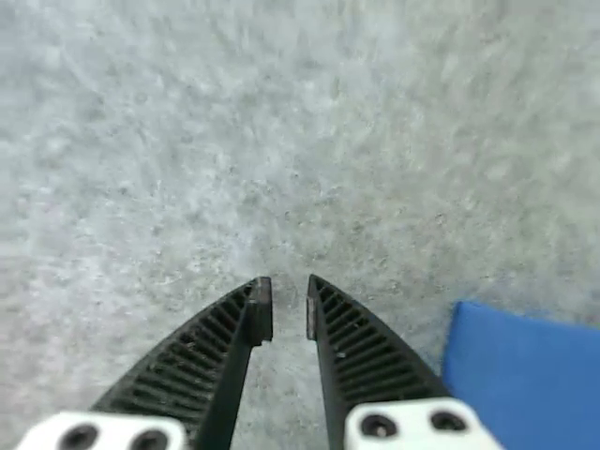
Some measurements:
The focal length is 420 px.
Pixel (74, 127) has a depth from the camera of 11.9cm.
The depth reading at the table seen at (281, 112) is 12.4cm.
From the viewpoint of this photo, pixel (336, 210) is 13.1cm away.
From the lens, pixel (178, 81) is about 12.0cm away.
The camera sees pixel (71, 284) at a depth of 12.7cm.
